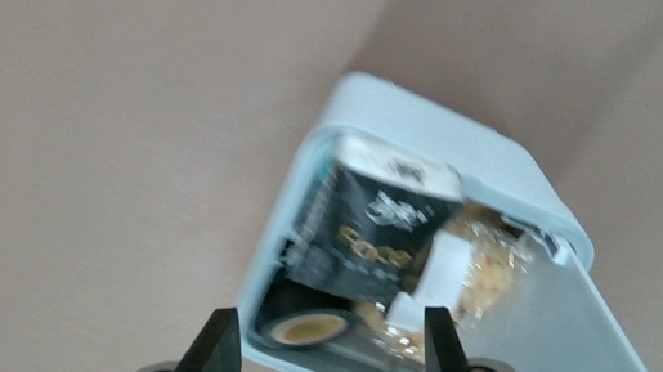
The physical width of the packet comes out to 6 cm.
